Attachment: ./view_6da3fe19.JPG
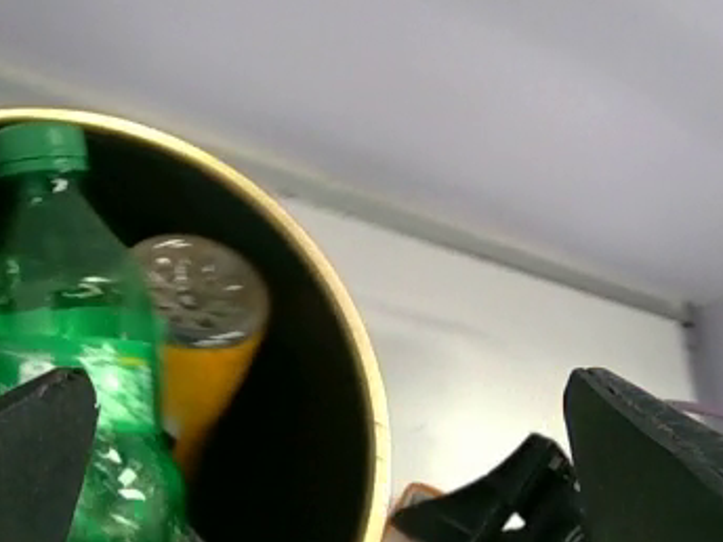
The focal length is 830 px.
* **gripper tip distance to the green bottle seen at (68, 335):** 5.7 inches
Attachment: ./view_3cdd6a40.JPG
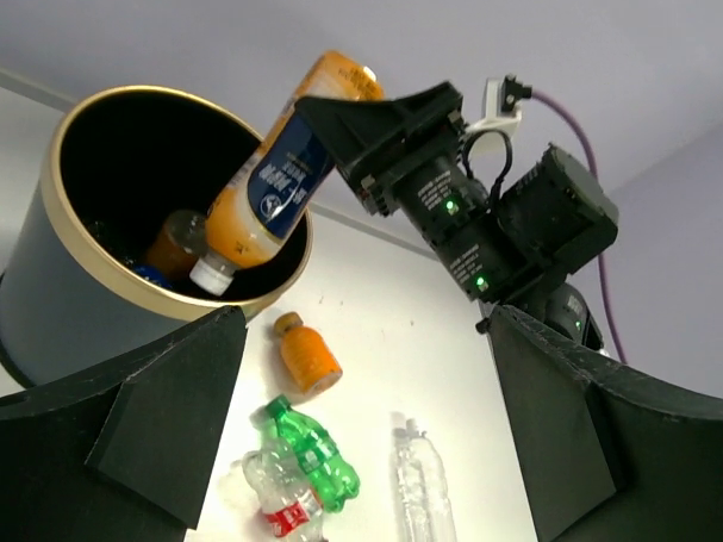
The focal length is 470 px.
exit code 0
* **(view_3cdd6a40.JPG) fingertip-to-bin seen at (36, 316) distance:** 14.4 inches
